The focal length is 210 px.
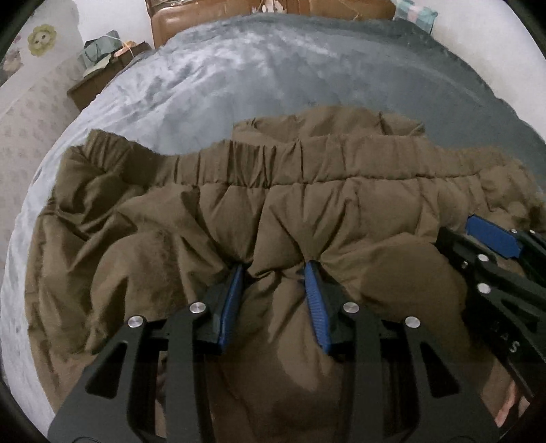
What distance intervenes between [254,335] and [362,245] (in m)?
0.080

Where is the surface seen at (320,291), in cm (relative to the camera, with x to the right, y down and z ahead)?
(2.2, 3.3, 9.1)

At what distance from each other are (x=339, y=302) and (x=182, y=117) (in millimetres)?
356

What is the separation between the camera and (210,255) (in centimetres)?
11.6

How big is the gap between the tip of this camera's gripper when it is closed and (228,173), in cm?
8.0

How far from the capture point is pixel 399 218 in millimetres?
117

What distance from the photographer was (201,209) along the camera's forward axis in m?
0.134

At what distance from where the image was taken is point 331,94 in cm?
31.3

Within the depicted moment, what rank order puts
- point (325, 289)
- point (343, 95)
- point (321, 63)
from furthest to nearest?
point (321, 63), point (343, 95), point (325, 289)

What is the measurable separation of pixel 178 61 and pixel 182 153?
0.663 metres

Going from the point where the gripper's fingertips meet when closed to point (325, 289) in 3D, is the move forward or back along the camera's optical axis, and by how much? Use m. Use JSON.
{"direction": "back", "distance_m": 0.038}

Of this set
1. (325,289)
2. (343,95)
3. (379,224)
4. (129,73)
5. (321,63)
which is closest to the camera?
(325,289)

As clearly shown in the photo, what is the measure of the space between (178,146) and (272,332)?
0.265m

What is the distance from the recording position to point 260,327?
10.1cm

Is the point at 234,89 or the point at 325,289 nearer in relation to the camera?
the point at 325,289

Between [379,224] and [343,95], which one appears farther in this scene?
[343,95]

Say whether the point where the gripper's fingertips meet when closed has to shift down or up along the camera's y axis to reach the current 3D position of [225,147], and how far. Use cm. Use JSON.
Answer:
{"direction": "up", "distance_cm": 9.1}

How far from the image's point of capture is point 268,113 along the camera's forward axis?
28.7cm

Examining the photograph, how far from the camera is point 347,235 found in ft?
0.388

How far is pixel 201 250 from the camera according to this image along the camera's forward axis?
11.6 cm

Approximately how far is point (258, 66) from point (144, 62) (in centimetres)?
91.0

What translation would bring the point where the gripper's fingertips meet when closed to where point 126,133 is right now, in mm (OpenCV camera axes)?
(-279, -199, 173)

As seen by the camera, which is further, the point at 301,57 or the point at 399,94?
the point at 301,57

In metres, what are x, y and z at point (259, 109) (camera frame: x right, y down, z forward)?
(-0.021, -0.173, 0.296)

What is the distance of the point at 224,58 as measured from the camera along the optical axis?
0.504m

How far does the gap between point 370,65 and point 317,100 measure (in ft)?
0.980

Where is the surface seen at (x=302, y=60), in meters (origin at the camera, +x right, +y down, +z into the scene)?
(0.075, -0.416, 0.429)
